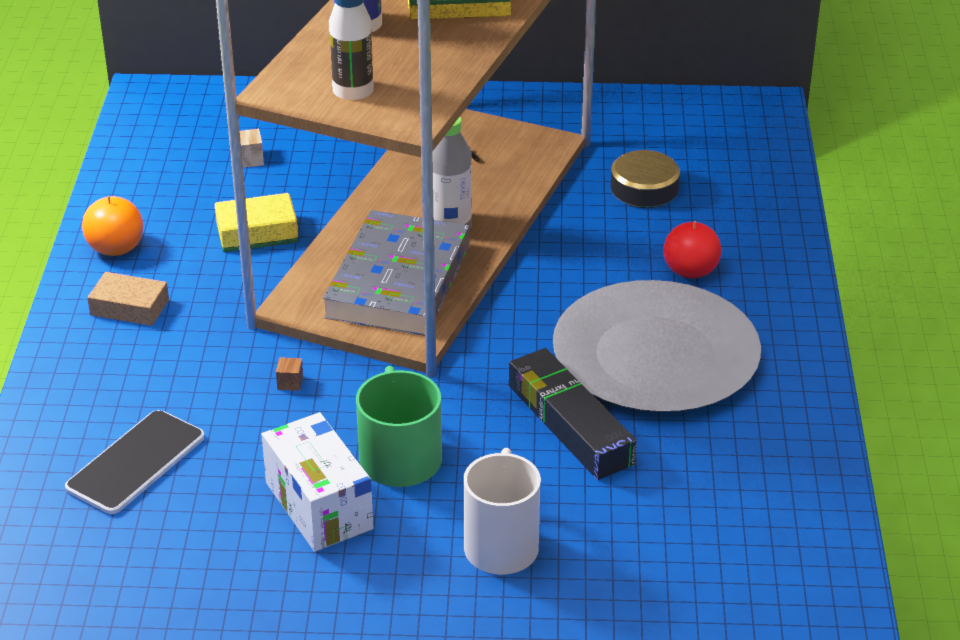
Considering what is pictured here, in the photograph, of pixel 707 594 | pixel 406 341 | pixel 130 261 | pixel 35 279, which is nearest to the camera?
pixel 707 594

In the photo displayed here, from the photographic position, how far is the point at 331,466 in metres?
1.93

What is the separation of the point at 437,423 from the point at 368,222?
1.292ft

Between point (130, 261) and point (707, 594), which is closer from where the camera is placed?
point (707, 594)

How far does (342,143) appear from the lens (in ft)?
8.26

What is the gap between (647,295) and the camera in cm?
224.2

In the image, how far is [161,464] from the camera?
2.02 m

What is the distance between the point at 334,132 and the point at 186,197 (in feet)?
1.55

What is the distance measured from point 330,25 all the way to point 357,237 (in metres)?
0.35

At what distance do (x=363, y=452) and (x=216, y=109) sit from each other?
2.442 ft

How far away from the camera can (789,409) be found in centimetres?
210.6

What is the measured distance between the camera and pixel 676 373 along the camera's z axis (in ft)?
7.04

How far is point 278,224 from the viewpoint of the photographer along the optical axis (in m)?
2.32

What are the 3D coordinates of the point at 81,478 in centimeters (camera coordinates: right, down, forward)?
(-41.1, 16.4, 200.8)

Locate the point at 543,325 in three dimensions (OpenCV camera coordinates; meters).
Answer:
(0.072, 0.006, 2.220)

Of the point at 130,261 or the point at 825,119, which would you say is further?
the point at 825,119

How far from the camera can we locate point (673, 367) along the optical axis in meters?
2.15
